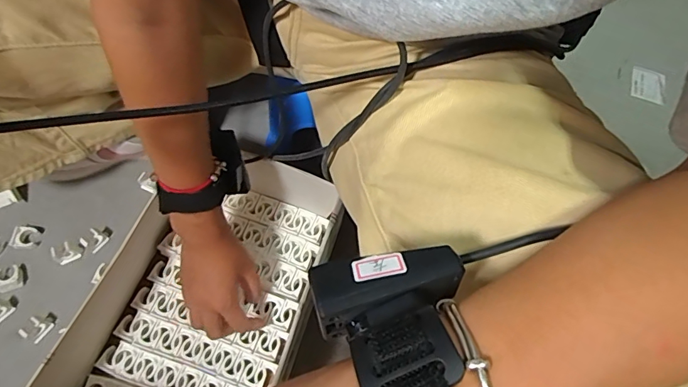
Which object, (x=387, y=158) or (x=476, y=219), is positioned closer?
(x=476, y=219)

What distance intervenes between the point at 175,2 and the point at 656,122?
77.9 cm

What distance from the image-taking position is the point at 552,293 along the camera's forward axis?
0.163 metres

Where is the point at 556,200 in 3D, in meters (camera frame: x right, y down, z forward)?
(0.113, 0.003, 0.239)

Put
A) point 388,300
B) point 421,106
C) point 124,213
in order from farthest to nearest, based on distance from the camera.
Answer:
point 124,213 > point 421,106 > point 388,300

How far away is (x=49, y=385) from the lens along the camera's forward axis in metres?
0.442

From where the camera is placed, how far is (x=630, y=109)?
76.0cm

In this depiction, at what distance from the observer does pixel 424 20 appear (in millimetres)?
235

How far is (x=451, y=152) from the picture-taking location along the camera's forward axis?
0.936ft

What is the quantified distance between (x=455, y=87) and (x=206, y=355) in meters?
0.416

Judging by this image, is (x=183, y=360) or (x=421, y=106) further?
(x=183, y=360)

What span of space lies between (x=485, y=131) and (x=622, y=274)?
0.451ft

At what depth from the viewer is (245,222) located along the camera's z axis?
1.900 feet

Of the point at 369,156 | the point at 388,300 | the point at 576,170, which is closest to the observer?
the point at 388,300

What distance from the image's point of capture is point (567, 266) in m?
0.169

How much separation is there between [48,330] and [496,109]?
22.22 inches

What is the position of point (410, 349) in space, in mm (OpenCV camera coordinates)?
(23, 53, 159)

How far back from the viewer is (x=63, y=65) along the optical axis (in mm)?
365

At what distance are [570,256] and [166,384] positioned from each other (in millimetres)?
480

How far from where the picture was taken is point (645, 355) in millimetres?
152

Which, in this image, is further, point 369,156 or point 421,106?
point 369,156

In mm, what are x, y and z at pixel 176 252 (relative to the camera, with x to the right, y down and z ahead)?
(-207, 71, 563)

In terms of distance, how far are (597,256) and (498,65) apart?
0.180 meters
